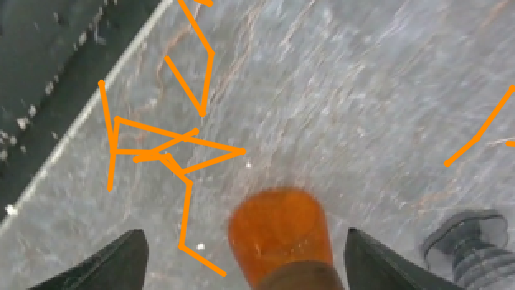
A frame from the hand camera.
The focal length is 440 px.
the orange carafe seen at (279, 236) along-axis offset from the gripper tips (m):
0.11
